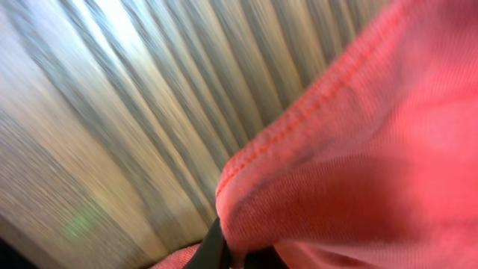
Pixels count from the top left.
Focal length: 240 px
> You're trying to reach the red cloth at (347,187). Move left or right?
right
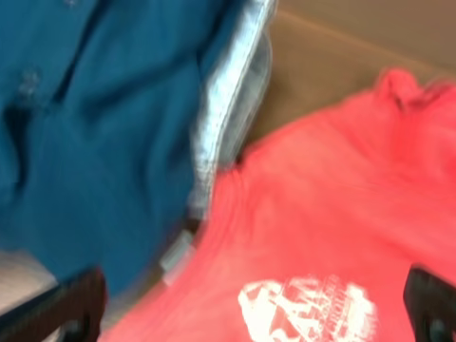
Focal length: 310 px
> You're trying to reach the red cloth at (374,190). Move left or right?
right
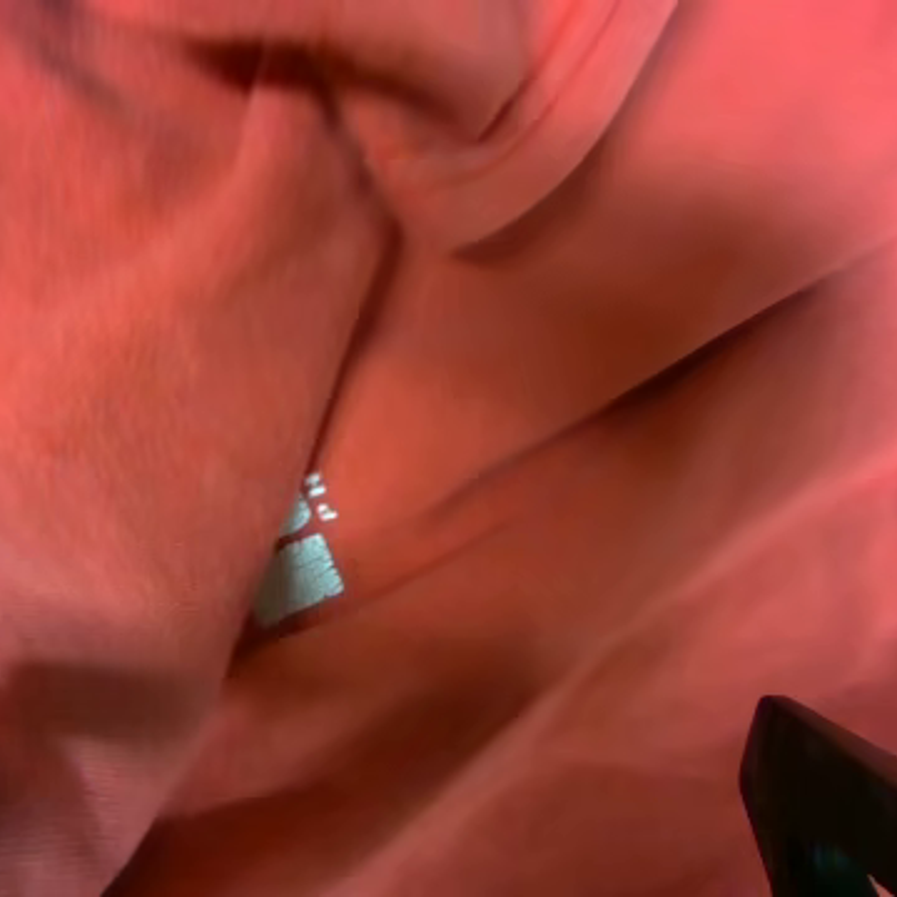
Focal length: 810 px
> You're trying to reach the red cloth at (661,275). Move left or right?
right
